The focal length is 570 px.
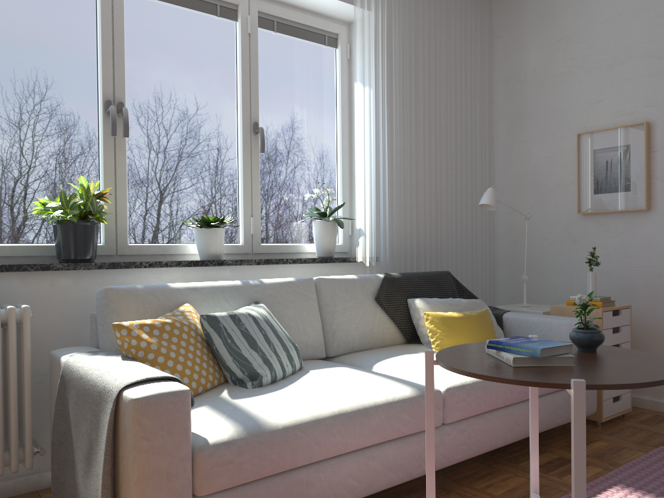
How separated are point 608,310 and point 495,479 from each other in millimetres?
1485

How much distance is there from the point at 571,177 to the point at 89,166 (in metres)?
2.96

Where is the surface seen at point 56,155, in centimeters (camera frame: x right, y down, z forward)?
(-128, -48, 267)

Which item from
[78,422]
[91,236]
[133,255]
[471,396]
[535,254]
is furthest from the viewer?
[535,254]

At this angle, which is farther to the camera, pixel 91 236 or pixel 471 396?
pixel 91 236

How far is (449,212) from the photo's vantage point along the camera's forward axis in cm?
388

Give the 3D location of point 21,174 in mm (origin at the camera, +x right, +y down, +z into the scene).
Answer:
(-1393, -381, 2576)

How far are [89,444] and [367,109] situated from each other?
95.9 inches

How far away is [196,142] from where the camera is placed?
3.10 meters

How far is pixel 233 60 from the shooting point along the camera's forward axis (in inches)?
127

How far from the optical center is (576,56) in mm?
3784

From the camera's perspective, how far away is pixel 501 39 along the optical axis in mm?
4235

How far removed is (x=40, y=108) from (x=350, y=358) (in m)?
1.85

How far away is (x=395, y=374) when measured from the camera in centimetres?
251

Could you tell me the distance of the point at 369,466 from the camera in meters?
2.00

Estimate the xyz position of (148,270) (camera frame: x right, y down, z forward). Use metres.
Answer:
(-0.86, 0.05, 2.68)

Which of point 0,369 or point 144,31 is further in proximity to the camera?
point 144,31

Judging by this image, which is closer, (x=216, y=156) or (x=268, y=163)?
(x=216, y=156)

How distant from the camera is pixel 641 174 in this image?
11.3 ft

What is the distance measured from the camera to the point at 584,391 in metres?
1.23

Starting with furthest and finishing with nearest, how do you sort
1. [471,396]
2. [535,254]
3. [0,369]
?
1. [535,254]
2. [471,396]
3. [0,369]

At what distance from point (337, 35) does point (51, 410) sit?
2724 millimetres

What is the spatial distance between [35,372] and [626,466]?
2.56 metres
